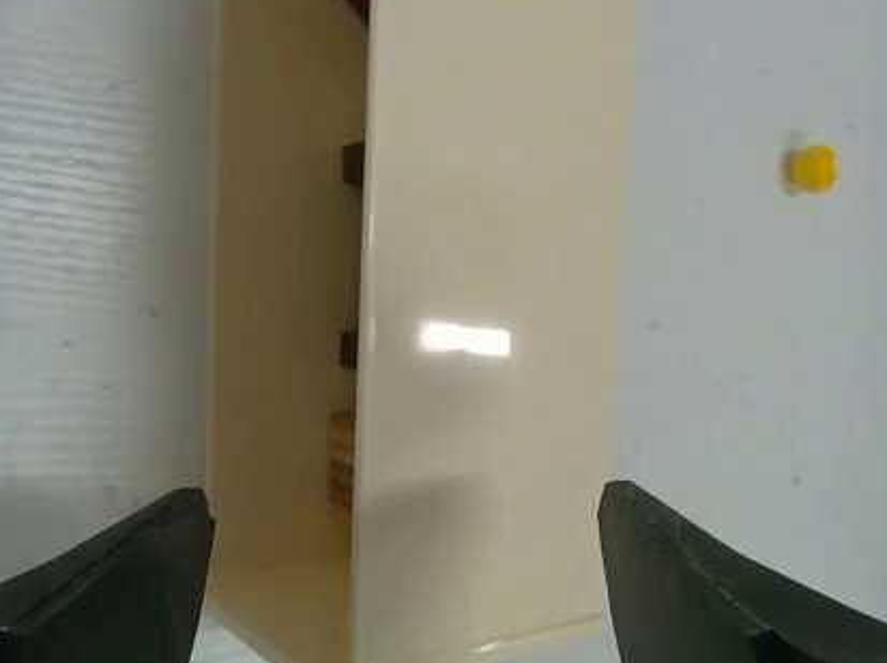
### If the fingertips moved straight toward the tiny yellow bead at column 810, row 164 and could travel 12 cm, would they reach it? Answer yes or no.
No

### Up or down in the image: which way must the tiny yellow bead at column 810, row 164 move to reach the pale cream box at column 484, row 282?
Down

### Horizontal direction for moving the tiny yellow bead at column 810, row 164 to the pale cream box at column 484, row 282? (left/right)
Left

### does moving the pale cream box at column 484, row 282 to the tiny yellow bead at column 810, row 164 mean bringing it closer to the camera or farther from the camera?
Farther

